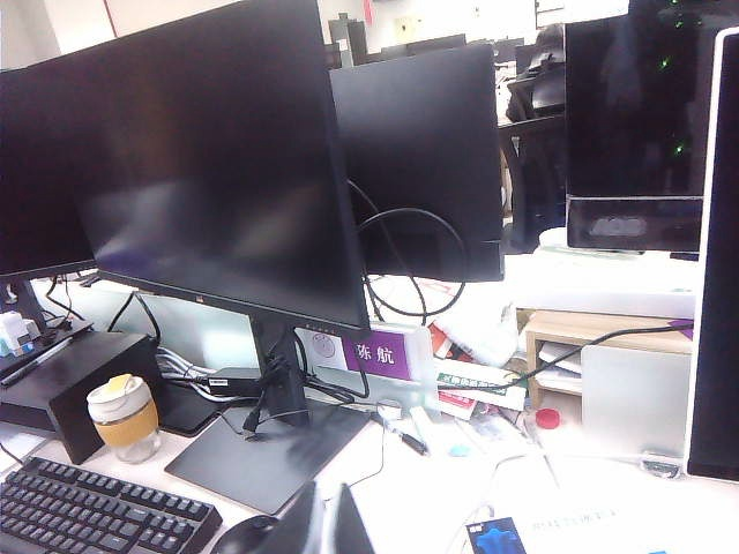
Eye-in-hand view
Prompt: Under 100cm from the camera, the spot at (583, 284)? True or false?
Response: True.

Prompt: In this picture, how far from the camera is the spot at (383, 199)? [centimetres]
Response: 79cm.

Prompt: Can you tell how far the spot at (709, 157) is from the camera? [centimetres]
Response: 32cm.

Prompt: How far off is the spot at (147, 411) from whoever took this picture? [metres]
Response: 0.81m.

